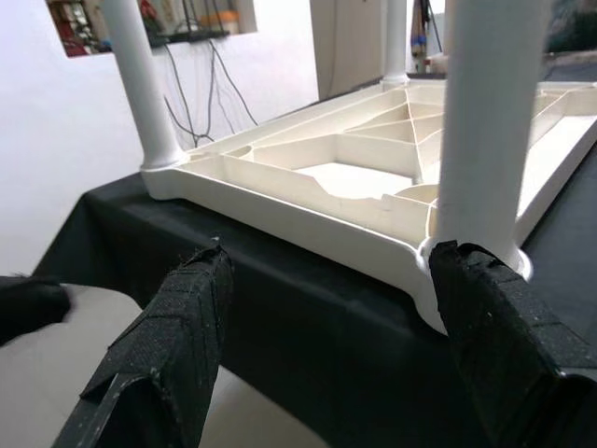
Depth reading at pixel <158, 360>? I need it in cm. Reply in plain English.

It's about 6.2 cm away.

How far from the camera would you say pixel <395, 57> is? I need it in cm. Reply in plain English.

Somewhere near 63.2 cm.

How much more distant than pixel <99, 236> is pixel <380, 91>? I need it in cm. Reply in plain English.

By about 20.8 cm.

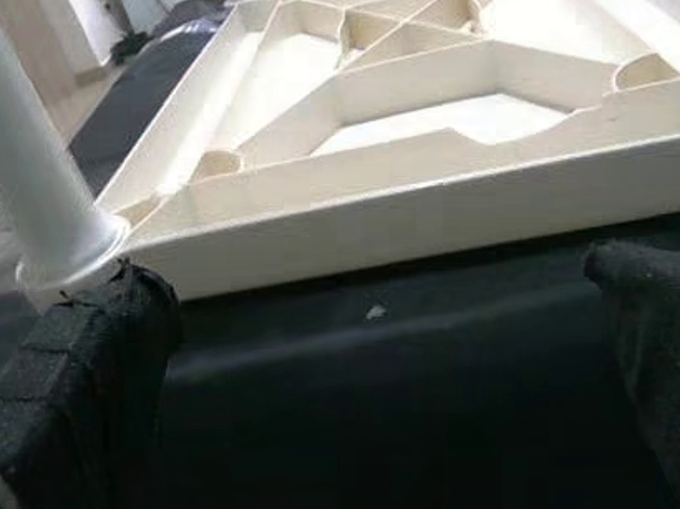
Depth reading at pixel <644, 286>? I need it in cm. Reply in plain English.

It's about 9.1 cm away.

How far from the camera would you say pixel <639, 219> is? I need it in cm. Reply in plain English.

Somewhere near 25.4 cm.

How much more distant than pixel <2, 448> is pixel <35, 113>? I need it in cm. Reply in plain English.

By about 20.2 cm.

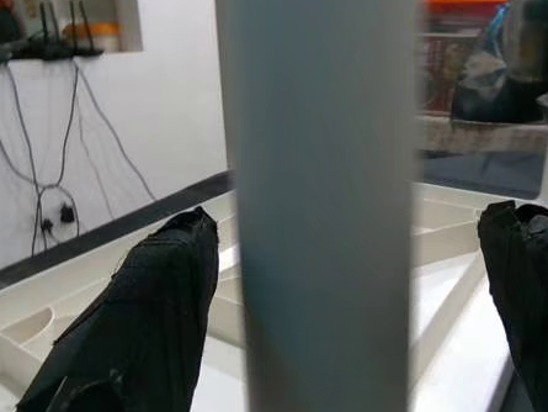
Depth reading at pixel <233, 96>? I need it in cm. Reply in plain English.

It's about 9.0 cm away.

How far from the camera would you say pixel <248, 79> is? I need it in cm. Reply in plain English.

Somewhere near 8.6 cm.

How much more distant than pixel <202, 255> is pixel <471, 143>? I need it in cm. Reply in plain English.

By about 89.6 cm.

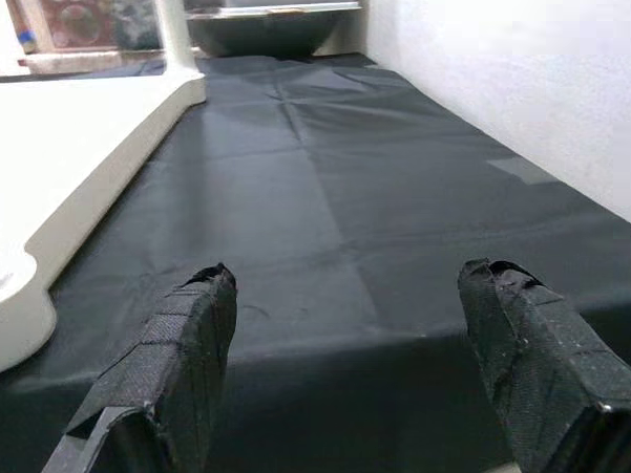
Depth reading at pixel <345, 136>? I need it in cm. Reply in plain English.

It's about 52.5 cm away.

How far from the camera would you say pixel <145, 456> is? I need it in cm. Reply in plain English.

Somewhere near 6.1 cm.

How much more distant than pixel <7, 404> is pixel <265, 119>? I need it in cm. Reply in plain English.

By about 39.4 cm.

